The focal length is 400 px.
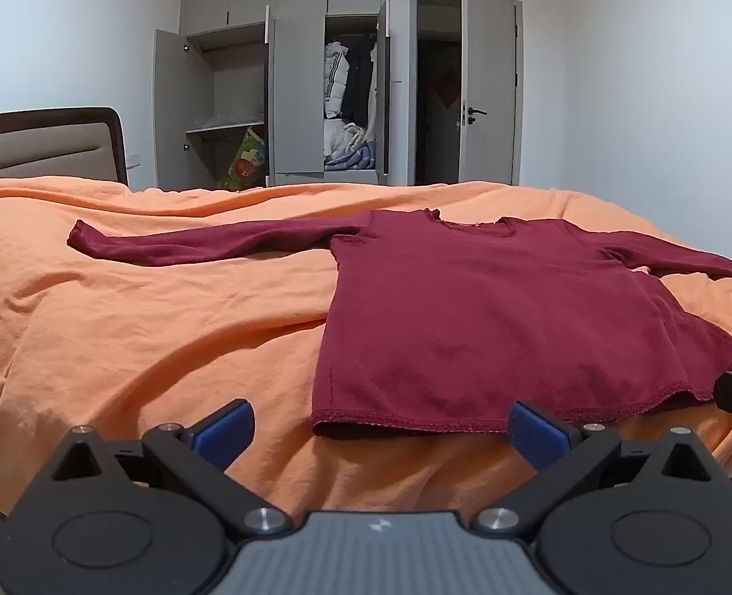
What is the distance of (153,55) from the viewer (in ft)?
7.488

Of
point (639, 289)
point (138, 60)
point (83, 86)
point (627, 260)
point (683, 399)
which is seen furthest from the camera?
point (138, 60)

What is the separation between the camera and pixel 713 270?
46.2 cm

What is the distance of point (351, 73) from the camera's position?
286.4cm

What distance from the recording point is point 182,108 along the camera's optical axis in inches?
111.37

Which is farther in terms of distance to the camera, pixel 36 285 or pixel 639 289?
pixel 639 289

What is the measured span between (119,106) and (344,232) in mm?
2499

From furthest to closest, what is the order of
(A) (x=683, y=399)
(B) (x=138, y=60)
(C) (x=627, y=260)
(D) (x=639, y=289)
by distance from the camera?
(B) (x=138, y=60), (C) (x=627, y=260), (D) (x=639, y=289), (A) (x=683, y=399)

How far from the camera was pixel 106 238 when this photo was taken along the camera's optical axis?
47.4 cm

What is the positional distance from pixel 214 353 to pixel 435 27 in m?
3.475

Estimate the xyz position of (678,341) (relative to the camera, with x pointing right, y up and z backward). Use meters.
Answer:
(0.289, -0.039, -0.291)

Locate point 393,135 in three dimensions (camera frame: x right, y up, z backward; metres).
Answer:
(0.200, 1.244, -2.924)

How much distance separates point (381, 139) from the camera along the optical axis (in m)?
2.901

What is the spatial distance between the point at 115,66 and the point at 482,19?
2421mm

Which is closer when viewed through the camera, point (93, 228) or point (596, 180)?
point (93, 228)

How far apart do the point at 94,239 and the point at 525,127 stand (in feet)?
10.179

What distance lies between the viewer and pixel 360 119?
9.709 feet

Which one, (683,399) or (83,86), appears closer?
(683,399)

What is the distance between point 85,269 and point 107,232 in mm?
195

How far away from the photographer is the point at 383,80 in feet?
8.987

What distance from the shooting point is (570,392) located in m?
0.255

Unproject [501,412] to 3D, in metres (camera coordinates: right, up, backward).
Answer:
(0.087, -0.074, -0.242)

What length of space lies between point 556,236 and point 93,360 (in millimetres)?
635
